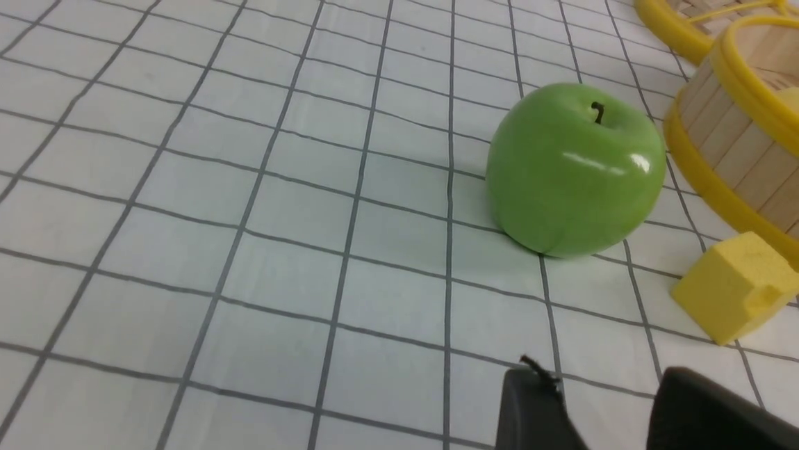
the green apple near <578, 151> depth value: 27.1 cm
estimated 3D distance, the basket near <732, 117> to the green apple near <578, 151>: 15.6 cm
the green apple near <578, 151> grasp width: 7.9 cm
